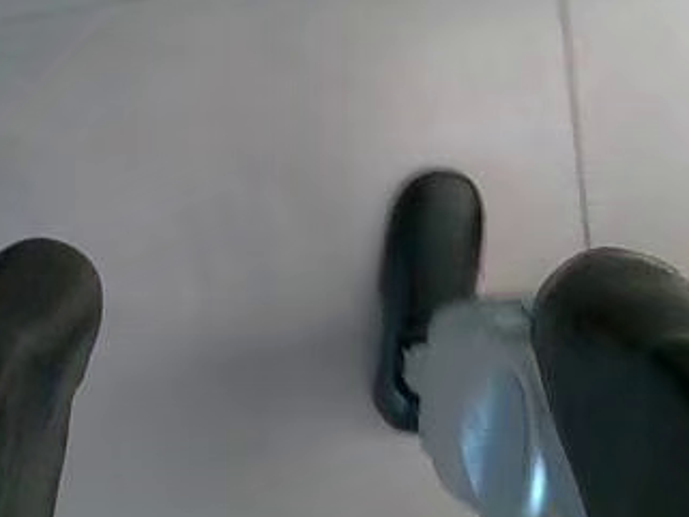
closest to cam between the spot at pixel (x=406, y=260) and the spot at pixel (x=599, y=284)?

the spot at pixel (x=599, y=284)

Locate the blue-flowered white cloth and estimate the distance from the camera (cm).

I can't see the blue-flowered white cloth here.

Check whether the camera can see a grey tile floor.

yes

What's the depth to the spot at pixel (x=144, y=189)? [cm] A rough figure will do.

65 cm

